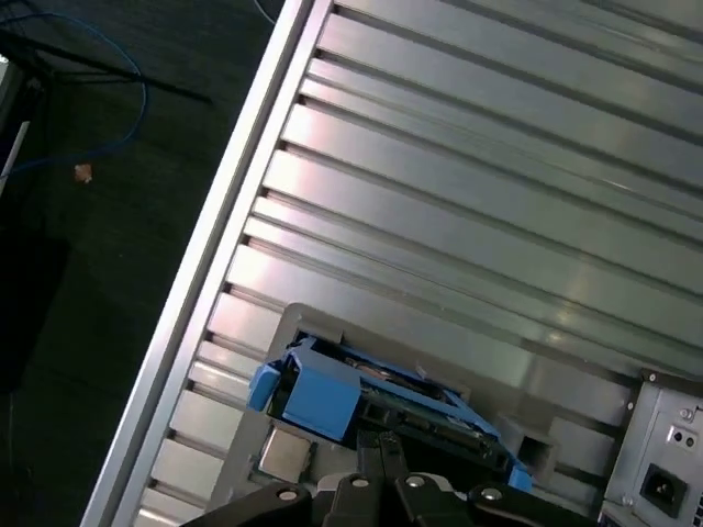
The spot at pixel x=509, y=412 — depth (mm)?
approx. 323 mm
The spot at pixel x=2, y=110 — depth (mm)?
approx. 1015 mm
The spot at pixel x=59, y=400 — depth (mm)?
approx. 1101 mm
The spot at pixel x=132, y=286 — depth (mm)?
approx. 1117 mm
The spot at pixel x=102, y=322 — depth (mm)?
approx. 1112 mm
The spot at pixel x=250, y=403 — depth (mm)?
approx. 168 mm
